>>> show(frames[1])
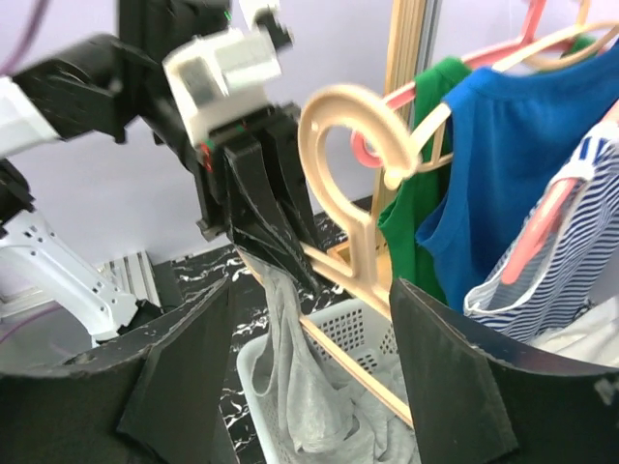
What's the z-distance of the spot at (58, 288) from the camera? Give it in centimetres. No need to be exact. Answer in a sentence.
Along the camera's viewing axis, the spot at (58, 288) is 47 centimeters out.
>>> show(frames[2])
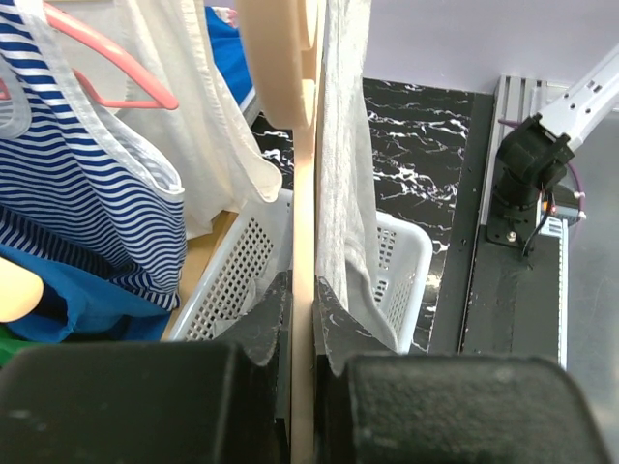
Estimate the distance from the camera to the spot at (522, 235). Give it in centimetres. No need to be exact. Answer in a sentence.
The distance from the camera to the spot at (522, 235) comes out to 58 centimeters.
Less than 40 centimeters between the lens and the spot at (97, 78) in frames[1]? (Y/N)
Y.
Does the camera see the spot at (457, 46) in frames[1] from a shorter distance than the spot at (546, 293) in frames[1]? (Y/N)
N.
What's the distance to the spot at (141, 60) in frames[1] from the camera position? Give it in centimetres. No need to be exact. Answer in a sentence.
The camera is separated from the spot at (141, 60) in frames[1] by 26 centimeters.
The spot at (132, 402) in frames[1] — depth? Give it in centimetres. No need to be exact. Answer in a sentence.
The distance from the camera to the spot at (132, 402) in frames[1] comes out to 7 centimeters.
